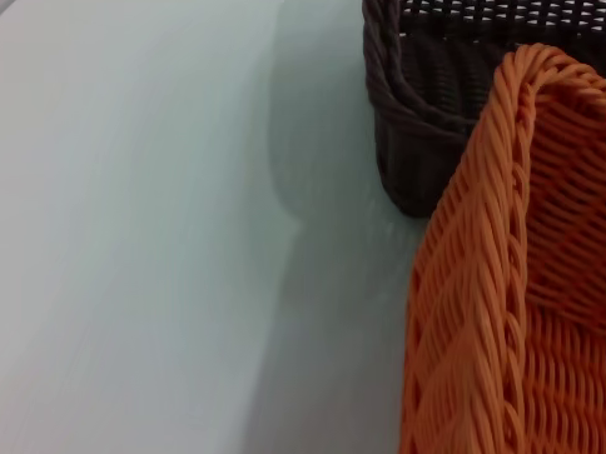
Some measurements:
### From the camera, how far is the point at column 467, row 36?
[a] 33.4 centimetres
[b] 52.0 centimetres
[b]

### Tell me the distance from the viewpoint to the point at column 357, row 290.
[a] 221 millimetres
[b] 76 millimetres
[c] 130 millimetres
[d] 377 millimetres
[d]

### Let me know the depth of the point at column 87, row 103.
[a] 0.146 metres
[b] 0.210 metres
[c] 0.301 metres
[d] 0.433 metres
[d]

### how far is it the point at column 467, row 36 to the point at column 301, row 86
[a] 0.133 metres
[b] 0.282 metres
[a]

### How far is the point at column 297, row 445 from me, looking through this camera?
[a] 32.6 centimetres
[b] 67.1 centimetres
[a]

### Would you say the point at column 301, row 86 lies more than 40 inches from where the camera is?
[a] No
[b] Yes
[a]

